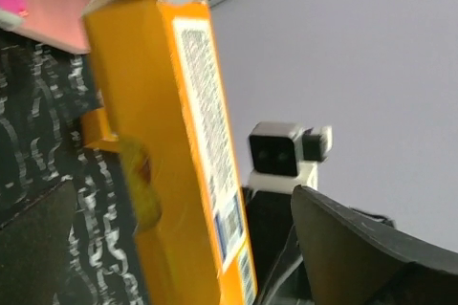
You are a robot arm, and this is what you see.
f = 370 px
Query: Which lateral direction should the pink toothpaste box at (4,11) be displaced in so that it is horizontally centred in the frame, the camera remaining stationary?
Result: right
Query: Is the orange box at (153,48) on the left-hand side of the gripper?
Result: yes
Query: If the pink toothpaste box at (4,11) is the reference, is the orange box at (153,48) farther from the camera or closer?
Result: closer
